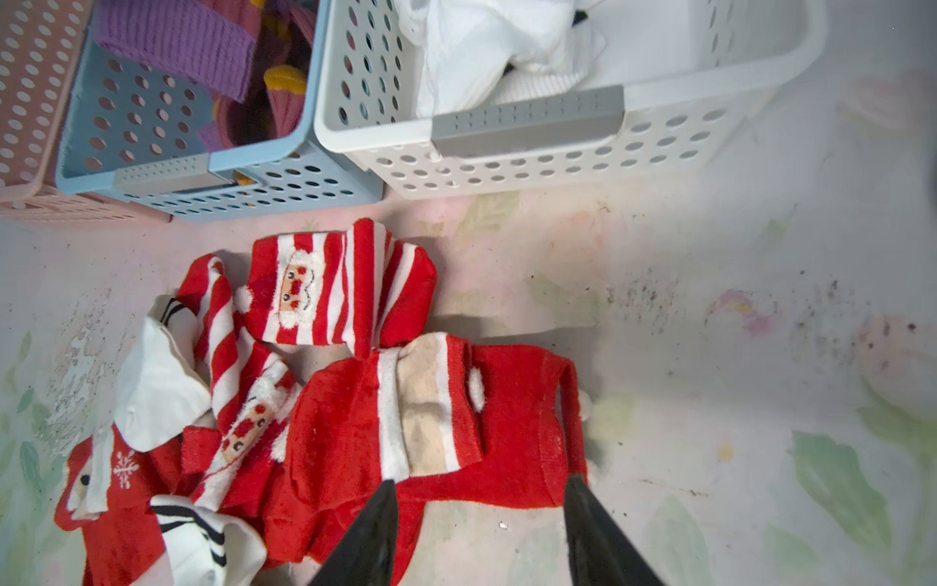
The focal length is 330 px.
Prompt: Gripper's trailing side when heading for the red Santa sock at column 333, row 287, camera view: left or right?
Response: right

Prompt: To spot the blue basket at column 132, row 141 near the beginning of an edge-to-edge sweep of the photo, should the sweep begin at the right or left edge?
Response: left

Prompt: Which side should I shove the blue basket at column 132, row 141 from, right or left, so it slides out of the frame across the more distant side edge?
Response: left

